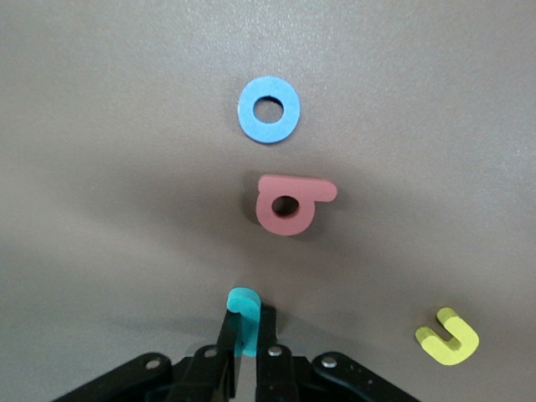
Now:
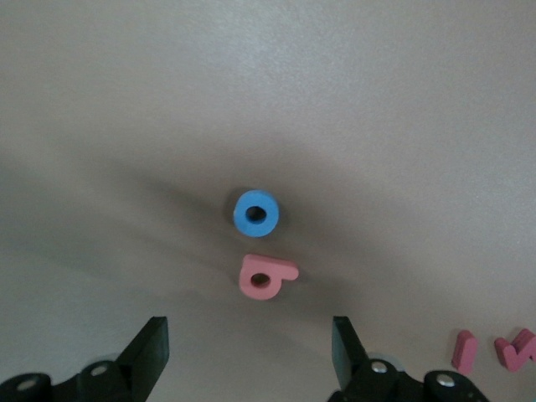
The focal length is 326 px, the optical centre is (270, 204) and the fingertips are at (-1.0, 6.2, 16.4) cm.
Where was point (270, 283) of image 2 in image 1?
[300, 209]
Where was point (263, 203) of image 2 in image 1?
[276, 89]
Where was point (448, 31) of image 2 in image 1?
out of view
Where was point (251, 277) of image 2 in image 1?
[273, 203]
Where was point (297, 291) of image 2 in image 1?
[337, 222]
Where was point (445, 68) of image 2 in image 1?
out of view
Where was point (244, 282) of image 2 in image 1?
[263, 212]
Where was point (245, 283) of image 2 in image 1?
[266, 213]
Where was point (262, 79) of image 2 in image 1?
out of view
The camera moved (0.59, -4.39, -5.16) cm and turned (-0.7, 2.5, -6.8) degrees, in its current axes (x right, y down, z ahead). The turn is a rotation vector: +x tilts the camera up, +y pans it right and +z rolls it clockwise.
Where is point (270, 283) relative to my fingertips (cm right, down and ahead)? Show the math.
In image 1: (300, 209)
Lens distortion: small
Without the rotation = (300, 209) rotated by (0.7, -2.5, 6.8) degrees = (285, 208)
Shift in y = 208 - 283 = -75 px
Pixels from centre = 208 - 204 = 4 px
Depth = (focal length * move down - pixels from centre * move ahead) / shift = (326 * (-4.39) - 4 * (-5.16)) / (-75) = (-1431.14 - (-20.64)) / (-75) = -1410.5 / (-75) = 18.8 cm
Right of the camera = (x - centre x) * depth / focal length = (270 - 270) * 18.8 / 326 = 0.0 cm
Down from the camera = (y - centre y) * depth / focal length = (283 - 204) * 18.8 / 326 = 4.6 cm
From the fingertips = (right, down, depth) - fingertips = (0.0, 4.6, 18.8) - (-1.0, 6.2, 16.4) = (1.0, -1.6, 2.4) cm
Between the fingers? no
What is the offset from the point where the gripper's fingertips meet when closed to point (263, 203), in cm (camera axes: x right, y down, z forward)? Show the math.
In image 1: (276, 89)
Lens distortion: small
Without the rotation = (276, 89) rotated by (0.7, -2.5, 6.8) degrees = (276, 85)
Shift in y = 85 - 203 = -118 px
Pixels from centre = 85 - 204 = -119 px
Depth = (focal length * move down - pixels from centre * move ahead) / shift = (326 * (-4.39) - (-119) * (-5.16)) / (-118) = (-1431.14 - 614.04) / (-118) = -2045.18 / (-118) = 17.3 cm
Right of the camera = (x - centre x) * depth / focal length = (263 - 270) * 17.3 / 326 = -0.4 cm
Down from the camera = (y - centre y) * depth / focal length = (203 - 204) * 17.3 / 326 = -0.1 cm
From the fingertips = (right, down, depth) - fingertips = (-0.4, -0.1, 17.3) - (-1.0, 6.2, 16.4) = (0.6, -6.3, 0.9) cm
Between the fingers? no
